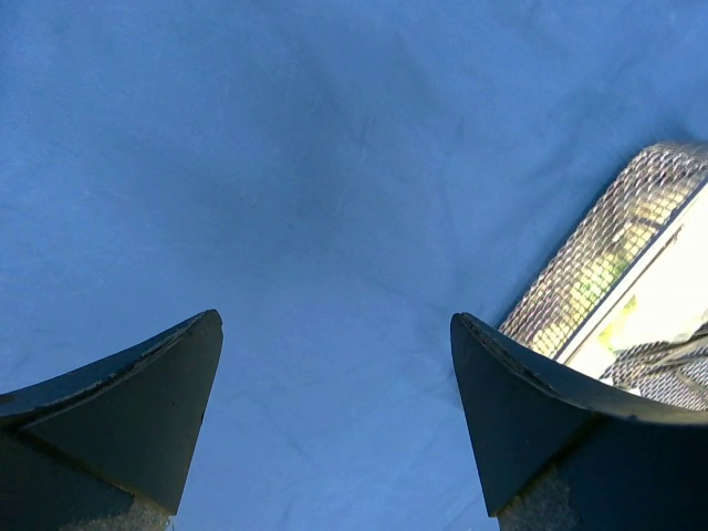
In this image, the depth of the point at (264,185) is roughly 25.0 centimetres.
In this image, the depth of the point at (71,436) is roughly 7.0 centimetres.
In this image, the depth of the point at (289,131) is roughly 24.0 centimetres.
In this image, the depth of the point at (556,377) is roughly 8.9 centimetres.
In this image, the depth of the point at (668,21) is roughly 25.4 centimetres.
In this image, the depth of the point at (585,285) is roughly 27.9 centimetres.
